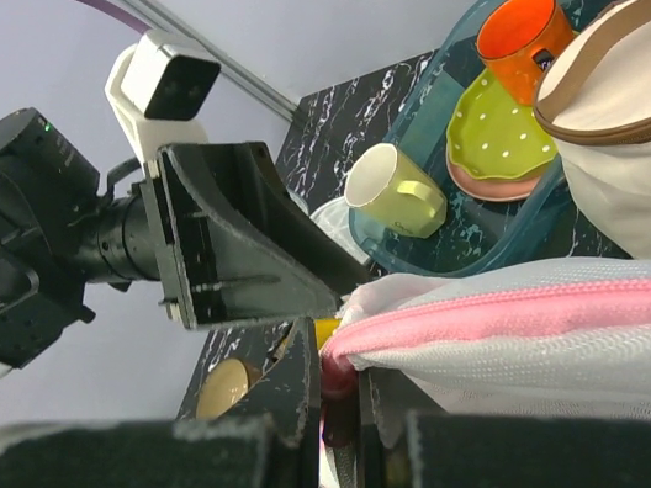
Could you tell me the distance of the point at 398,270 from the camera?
1.648ft

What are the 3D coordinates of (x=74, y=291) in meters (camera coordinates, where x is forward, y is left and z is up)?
(0.328, 0.168, -0.032)

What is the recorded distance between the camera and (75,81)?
83.3 cm

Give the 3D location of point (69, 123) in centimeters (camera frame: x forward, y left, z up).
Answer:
(82.7, 42.4, 19.9)

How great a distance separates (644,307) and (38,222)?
30.5 centimetres

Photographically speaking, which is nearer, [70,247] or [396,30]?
[70,247]

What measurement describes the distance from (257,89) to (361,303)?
97.4 cm

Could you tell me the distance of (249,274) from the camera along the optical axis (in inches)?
10.09

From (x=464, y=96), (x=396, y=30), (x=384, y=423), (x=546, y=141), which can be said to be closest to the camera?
(x=384, y=423)

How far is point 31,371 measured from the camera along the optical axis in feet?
2.594

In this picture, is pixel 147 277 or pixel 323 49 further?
pixel 323 49

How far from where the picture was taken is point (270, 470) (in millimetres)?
42

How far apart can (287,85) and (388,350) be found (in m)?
0.990

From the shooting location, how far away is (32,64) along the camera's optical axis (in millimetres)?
796

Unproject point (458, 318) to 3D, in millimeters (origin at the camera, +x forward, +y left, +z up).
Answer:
(102, -29, -16)

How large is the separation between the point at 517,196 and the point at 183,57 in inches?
14.64

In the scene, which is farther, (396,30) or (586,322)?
(396,30)

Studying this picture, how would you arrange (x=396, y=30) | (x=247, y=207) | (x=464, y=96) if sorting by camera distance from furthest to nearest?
(x=396, y=30), (x=464, y=96), (x=247, y=207)

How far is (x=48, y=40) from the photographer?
0.809 metres

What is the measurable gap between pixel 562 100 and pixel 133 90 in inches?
10.71

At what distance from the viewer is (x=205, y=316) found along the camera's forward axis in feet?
0.855

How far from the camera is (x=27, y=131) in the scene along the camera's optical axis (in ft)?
0.890

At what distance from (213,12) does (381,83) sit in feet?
1.060
